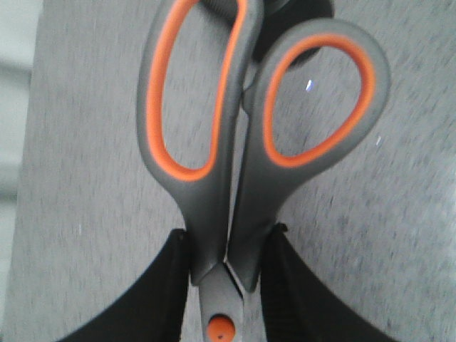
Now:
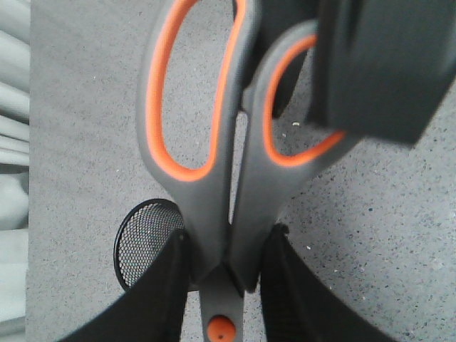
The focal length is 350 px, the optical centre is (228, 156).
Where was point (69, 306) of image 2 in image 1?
[94, 65]
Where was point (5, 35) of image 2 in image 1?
out of view
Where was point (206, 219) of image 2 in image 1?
moved
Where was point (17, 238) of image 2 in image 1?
out of view
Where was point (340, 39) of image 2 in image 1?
moved
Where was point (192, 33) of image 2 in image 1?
out of view
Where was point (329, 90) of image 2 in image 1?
moved
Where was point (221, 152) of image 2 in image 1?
moved
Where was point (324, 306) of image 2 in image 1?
on the gripper
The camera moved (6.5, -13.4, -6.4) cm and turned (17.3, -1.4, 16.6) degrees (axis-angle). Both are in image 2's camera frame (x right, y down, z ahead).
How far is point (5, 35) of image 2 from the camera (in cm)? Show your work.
Same point in image 1: out of view, so can't triangulate
Depth ≈ 66.2 cm
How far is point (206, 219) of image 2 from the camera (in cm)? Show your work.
Same point in image 1: it moved, so can't triangulate
Depth ≈ 11.8 cm
